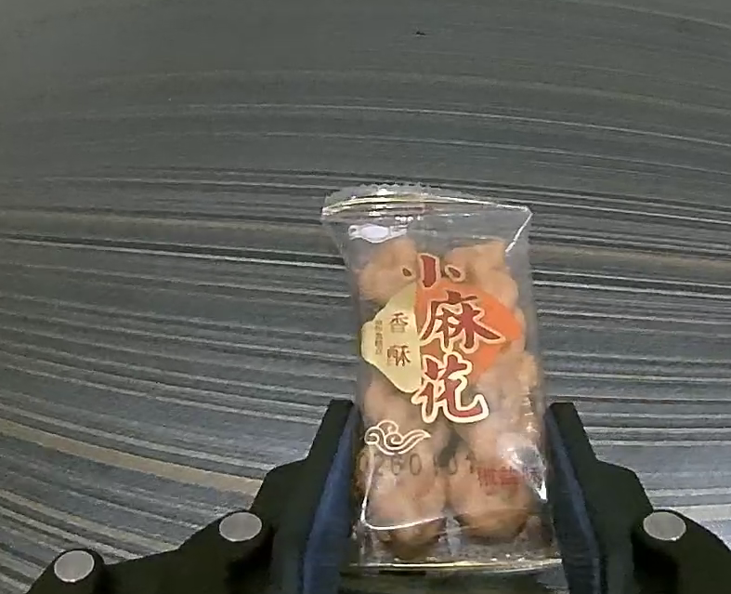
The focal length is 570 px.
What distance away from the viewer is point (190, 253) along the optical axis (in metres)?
0.172

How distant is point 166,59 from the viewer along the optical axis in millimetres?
233

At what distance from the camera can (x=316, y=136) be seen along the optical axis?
0.196 metres

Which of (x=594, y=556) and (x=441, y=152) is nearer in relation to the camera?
(x=594, y=556)

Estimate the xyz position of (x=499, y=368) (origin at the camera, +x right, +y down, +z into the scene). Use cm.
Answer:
(2.7, 1.5, 11.3)

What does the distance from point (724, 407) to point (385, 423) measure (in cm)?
9.4

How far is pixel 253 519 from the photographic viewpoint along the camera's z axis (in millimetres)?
84

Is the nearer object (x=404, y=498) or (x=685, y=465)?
(x=404, y=498)

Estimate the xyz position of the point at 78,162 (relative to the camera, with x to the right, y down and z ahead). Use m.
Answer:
(-0.114, -0.050, 0.202)

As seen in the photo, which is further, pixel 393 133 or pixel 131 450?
pixel 393 133

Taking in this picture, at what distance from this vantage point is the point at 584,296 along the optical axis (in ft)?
0.503

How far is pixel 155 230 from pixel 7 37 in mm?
225

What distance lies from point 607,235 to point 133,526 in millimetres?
157

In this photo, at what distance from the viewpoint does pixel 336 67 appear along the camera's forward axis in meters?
0.218

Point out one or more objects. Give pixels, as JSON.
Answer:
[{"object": "clear twist-snack packet", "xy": [443, 376]}]

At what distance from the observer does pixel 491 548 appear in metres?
0.101

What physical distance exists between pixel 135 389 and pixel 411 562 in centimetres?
8.8

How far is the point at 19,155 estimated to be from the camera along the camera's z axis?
0.209 m
